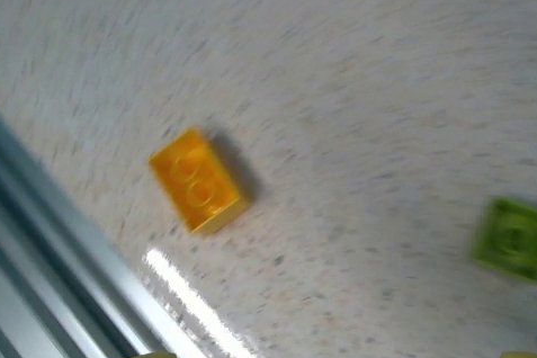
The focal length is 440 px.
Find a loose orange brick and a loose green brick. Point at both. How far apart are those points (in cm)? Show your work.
Loose orange brick: at (199, 178), depth ≈ 22.3 cm
Loose green brick: at (517, 238), depth ≈ 19.8 cm
Gap in the image plane ≈ 15.3 cm
Depth gap = 22.3 - 19.8 = 2.5 cm
Straight-line distance = √(gap in the image plane² + depth gap²) = √(15.3² + 2.5²) = 15.5 cm
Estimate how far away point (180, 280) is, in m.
0.239
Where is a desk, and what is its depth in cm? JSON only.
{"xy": [419, 83], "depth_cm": 23.6}
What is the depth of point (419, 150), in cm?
23.0
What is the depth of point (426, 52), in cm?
23.7
